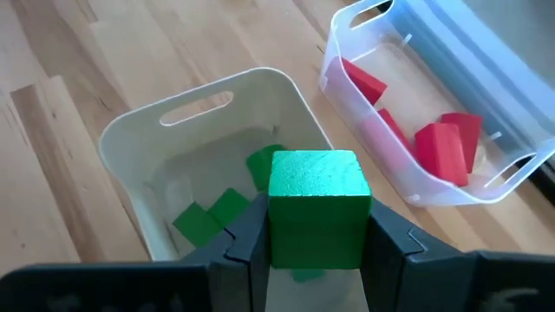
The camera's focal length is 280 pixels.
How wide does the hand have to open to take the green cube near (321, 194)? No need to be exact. 3 centimeters
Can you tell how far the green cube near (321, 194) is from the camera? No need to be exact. 8 centimeters
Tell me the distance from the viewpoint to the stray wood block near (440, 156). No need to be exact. 27 centimeters
